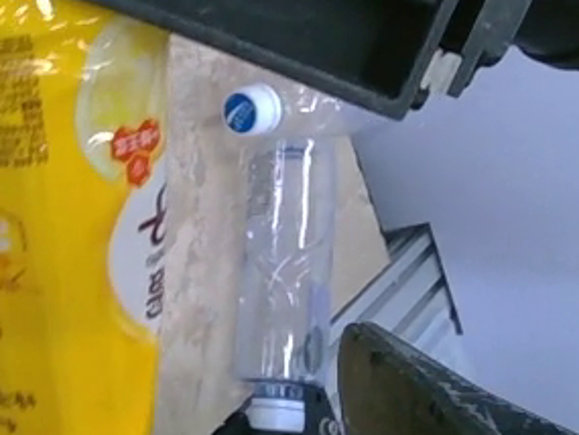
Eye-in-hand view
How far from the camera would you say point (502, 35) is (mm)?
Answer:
around 193 millimeters
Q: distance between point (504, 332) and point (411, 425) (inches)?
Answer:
around 26 inches
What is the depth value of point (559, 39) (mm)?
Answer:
around 220 millimeters
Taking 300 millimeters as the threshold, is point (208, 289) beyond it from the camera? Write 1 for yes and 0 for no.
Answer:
1
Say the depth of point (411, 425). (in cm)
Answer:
around 12 centimeters
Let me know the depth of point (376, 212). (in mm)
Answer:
around 771 millimeters
